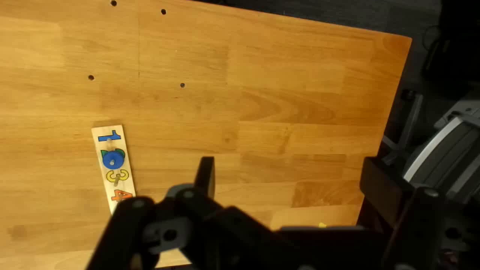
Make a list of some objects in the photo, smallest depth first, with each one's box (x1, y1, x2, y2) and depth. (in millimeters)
- wooden number board: [92, 125, 135, 213]; 534 mm
- blue disc: [102, 151, 124, 170]; 546 mm

